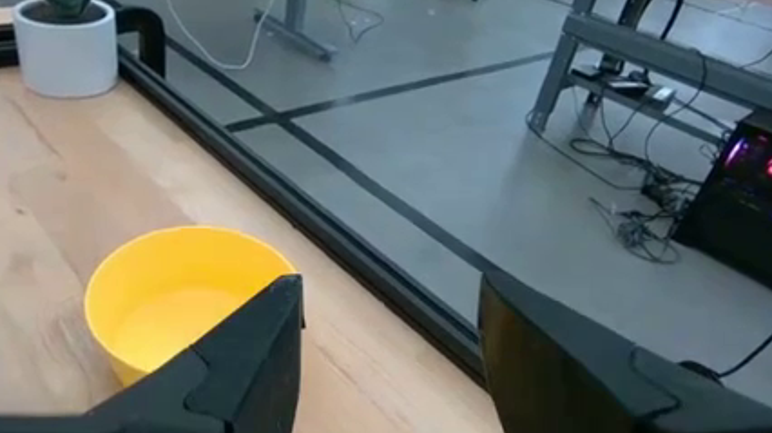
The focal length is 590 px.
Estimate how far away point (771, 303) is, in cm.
197.9
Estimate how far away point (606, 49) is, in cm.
257.5
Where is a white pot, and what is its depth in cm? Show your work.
Location: (64, 38)
Endpoints: (17, 47), (116, 47)
Apparent size = 116 - 17 = 99 px
Actual size ≈ 9.3 cm
Depth = focal length × actual size / apparent size = 590 × 9.3 / 99 = 55.4 cm
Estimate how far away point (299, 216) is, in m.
0.465
